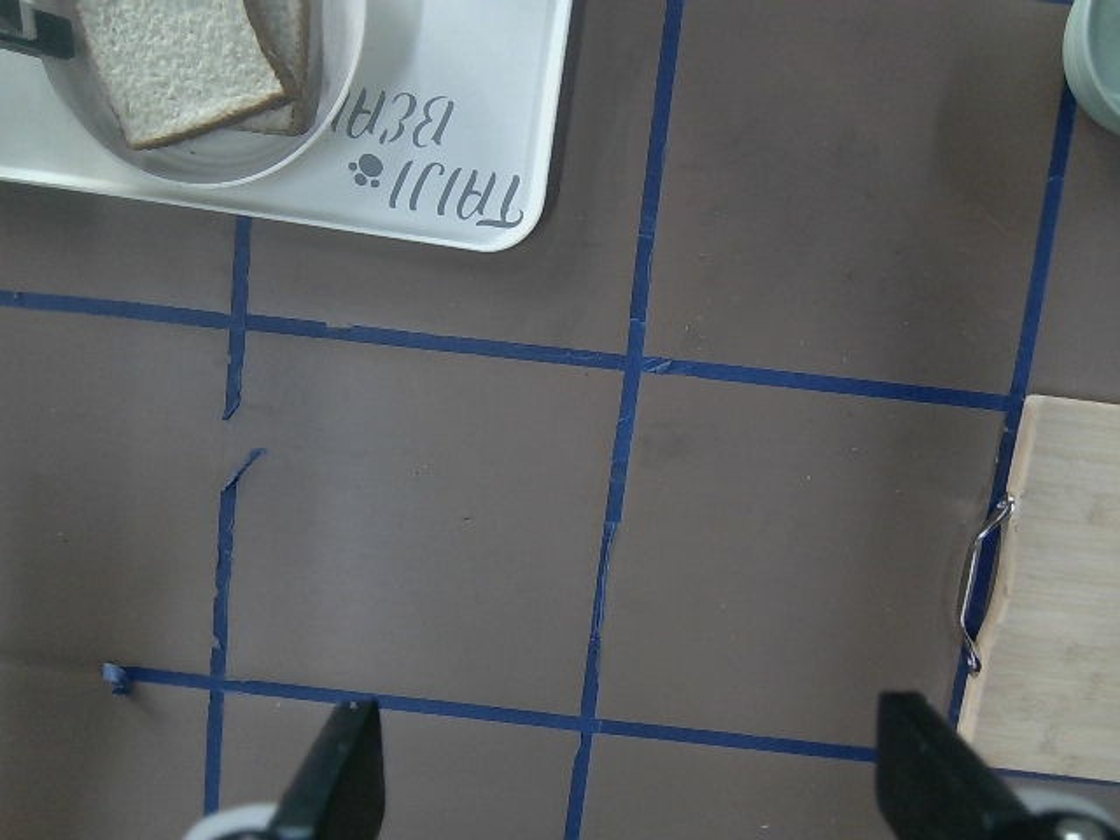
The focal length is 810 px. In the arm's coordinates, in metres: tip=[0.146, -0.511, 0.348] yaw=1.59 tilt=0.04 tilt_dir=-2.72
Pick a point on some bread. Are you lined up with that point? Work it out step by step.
Bread: at (184, 69)
Spot straight below the gripper: (593, 469)
Offset right in the image ≈ -0.221 m
Offset up in the image ≈ 0.233 m
Image right, in the arm's axes = (cos(yaw), sin(yaw)) = (cos(1.59), sin(1.59)) = (-0.019, 1.000)
Image up, in the arm's axes = (-sin(yaw), cos(yaw)) = (-1.000, -0.019)
Move = offset right × image right + offset up × image up = -0.221 × (-0.019, 1.000) + 0.233 × (-1.000, -0.019) = (-0.229, -0.225) m
Goal = tip + move = (0.146, -0.511) + (-0.229, -0.225) = (-0.083, -0.736) m
Distance to move = √((-0.229)² + (-0.225)²) = 0.321 m
Lined up (within 0.02 m)? 0.321 ≥ 0.02, so no
